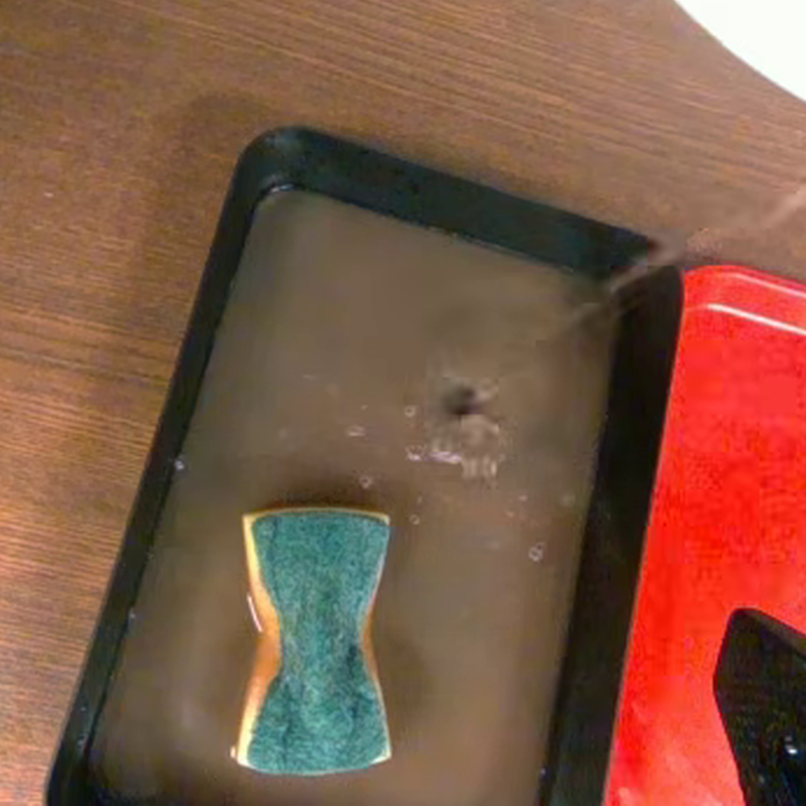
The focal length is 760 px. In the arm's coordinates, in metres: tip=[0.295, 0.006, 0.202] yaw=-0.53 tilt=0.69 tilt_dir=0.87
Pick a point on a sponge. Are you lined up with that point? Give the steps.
Sponge: pixel (315, 732)
Spot straight below the gripper: (277, 592)
Gap right in the image ≈ 0.015 m
Gap up in the image ≈ -0.048 m
Image right, in the arm's axes = (cos(yaw), sin(yaw)) = (cos(-0.53), sin(-0.53)) = (0.863, -0.506)
Image up, in the arm's axes = (-sin(yaw), cos(yaw)) = (0.506, 0.863)
Move = gap right * image right + gap up * image up = 0.015 * (0.863, -0.506) + (-0.048) * (0.506, 0.863) = (-0.011, -0.049) m
Target = tip + move = (0.295, 0.006) + (-0.011, -0.049) = (0.284, -0.043) m
Length of the move = sqrt((-0.011)^2 + (-0.049)^2) = 0.050 m
Lined up (within 0.02 m)? 0.050 >= 0.02, so no
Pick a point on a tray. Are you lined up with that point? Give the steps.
Tray: pixel (294, 161)
Spot straight below the gripper: (277, 592)
Gap right in the image ≈ 0.001 m
Gap up in the image ≈ 0.174 m
Image right, in the arm's axes = (cos(yaw), sin(yaw)) = (cos(-0.53), sin(-0.53)) = (0.863, -0.506)
Image up, in the arm's axes = (-sin(yaw), cos(yaw)) = (0.506, 0.863)
Move = gap right * image right + gap up * image up = 0.001 * (0.863, -0.506) + 0.174 * (0.506, 0.863) = (0.089, 0.150) m
Target = tip + move = (0.295, 0.006) + (0.089, 0.150) = (0.384, 0.156) m
Length of the move = sqrt(0.089^2 + 0.150^2) = 0.174 m
Lined up (within 0.02 m)? 0.174 >= 0.02, so no
